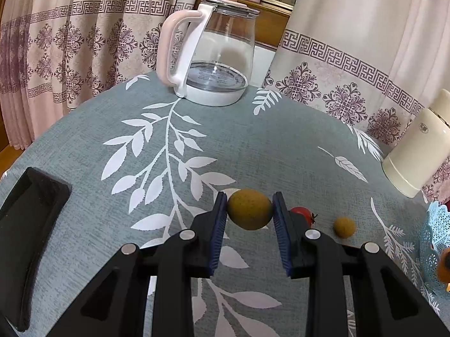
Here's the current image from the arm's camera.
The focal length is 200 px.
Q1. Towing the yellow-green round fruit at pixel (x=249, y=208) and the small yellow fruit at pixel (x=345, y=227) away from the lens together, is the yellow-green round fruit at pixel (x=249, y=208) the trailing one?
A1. yes

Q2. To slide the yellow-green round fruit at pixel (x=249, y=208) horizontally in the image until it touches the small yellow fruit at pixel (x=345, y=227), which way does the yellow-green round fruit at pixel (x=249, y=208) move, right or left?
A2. right

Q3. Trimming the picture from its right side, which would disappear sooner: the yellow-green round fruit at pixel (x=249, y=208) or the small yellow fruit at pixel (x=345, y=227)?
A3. the small yellow fruit

